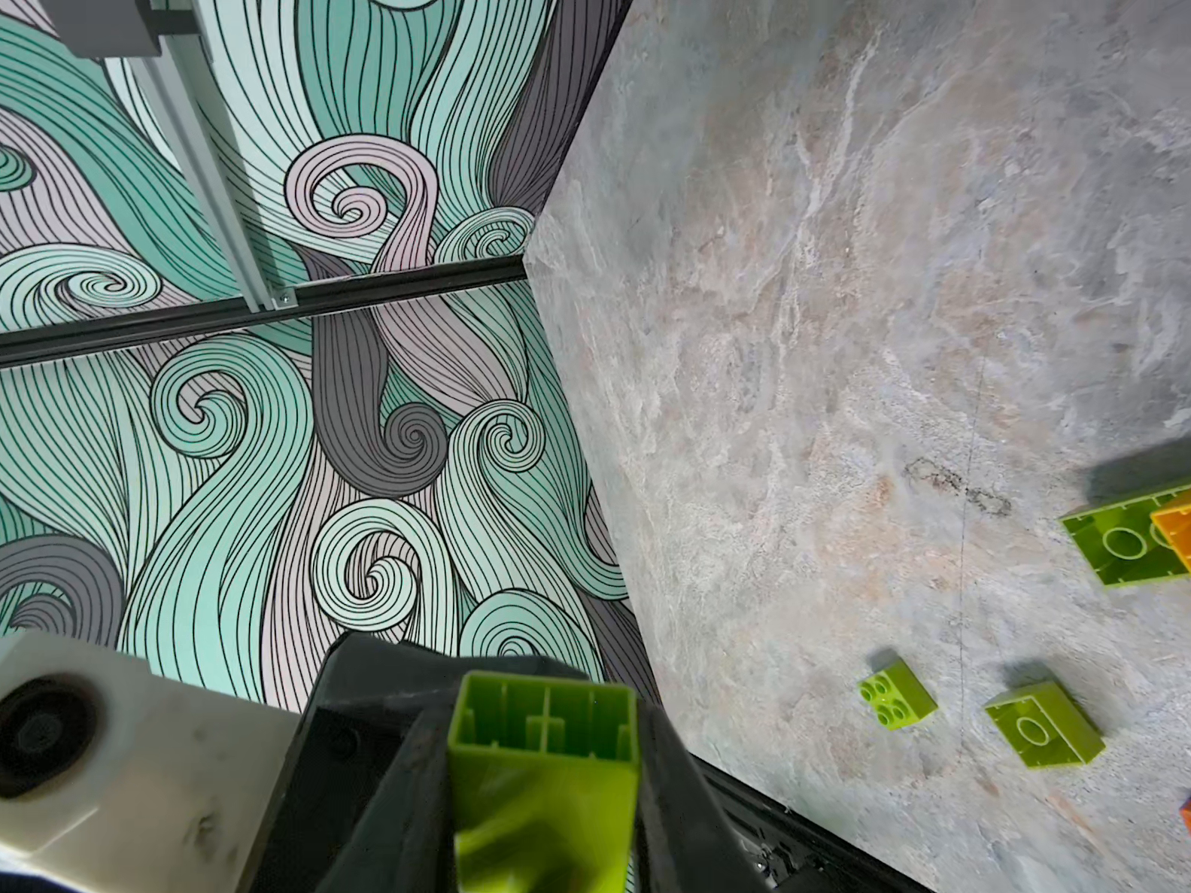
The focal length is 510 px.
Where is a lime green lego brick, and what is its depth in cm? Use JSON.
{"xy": [1043, 725], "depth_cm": 25.9}
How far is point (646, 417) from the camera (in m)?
0.543
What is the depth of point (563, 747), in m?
0.084
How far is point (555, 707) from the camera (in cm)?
8.5
